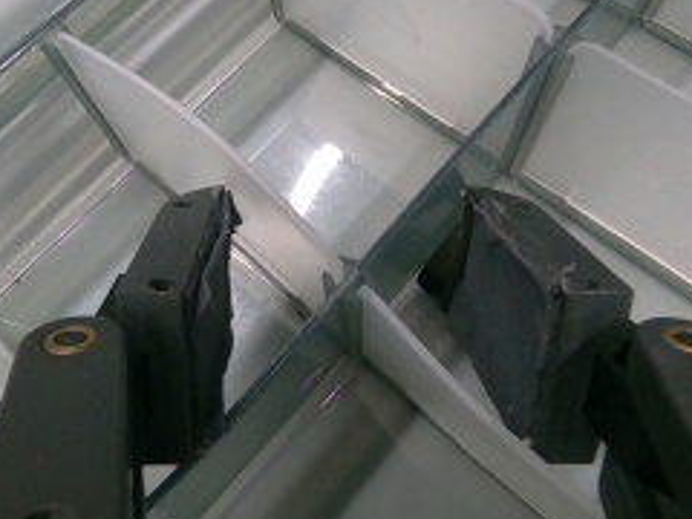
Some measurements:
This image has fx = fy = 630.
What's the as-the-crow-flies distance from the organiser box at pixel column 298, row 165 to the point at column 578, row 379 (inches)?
3.0 inches
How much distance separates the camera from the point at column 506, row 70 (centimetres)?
10.7 centimetres
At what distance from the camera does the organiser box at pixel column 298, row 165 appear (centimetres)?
13.3 centimetres
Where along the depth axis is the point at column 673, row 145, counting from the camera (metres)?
0.094 metres
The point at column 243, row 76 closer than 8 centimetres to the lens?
No
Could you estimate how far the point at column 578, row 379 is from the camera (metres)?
0.077 metres
